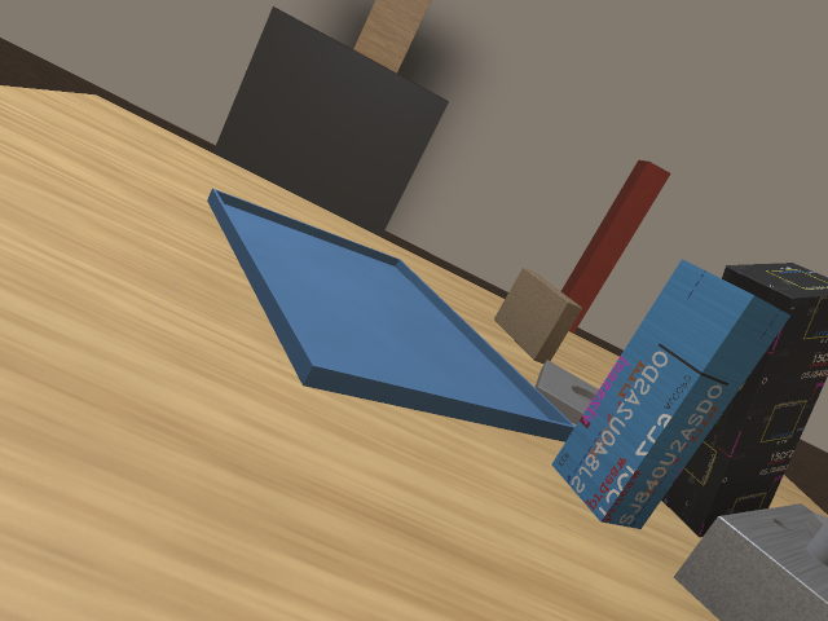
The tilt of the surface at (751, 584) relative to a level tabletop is 90 deg.
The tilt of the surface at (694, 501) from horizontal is 68 deg.
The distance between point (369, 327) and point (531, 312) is 210 millimetres.
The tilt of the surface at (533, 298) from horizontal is 90 deg.
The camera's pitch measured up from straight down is 76 deg.
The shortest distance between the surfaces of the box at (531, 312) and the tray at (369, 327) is 77 millimetres.
